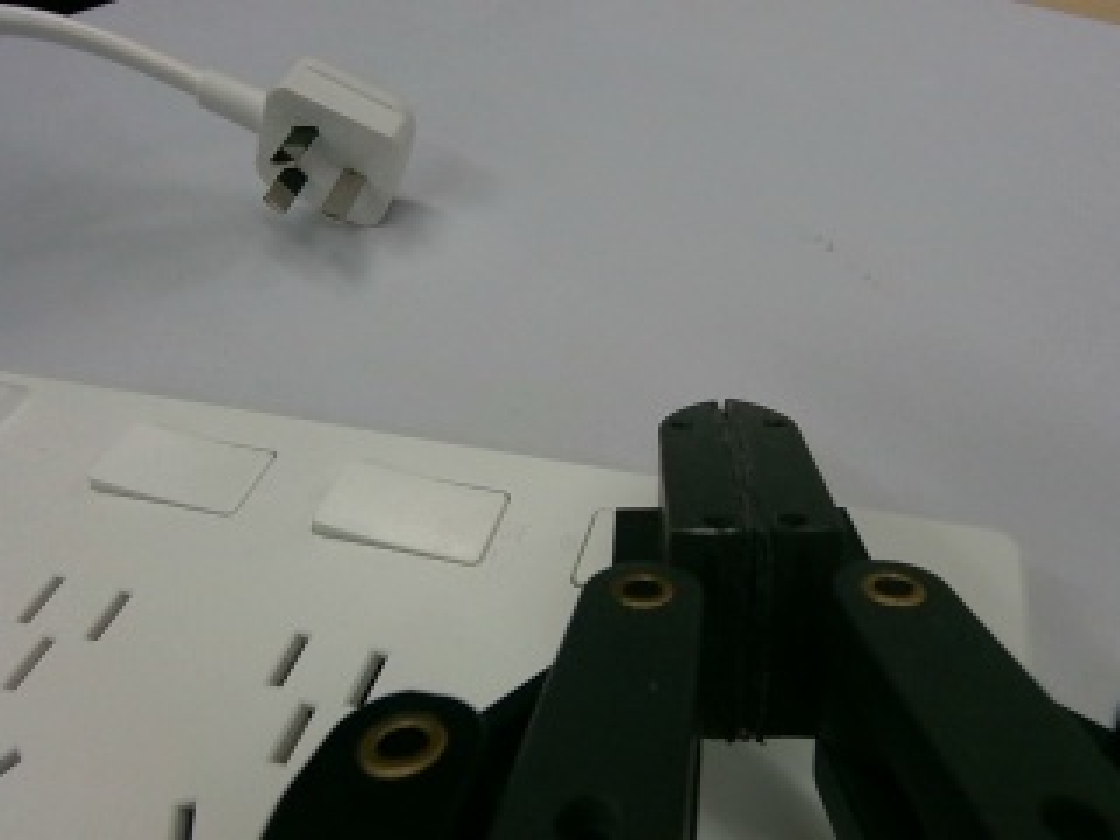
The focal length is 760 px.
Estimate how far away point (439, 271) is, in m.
0.20
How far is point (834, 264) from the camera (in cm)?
19.4
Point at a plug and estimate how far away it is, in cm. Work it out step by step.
Location: (334, 131)
Edges: (259, 130), (407, 153)
Size in pixels = sqrt((407 - 259)^2 + (153 - 130)^2) = 150 px
True size ≈ 3.8 cm
Depth = focal length * true size / size in pixels = 760 * 3.8 / 150 = 19.3 cm
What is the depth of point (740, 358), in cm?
17.3
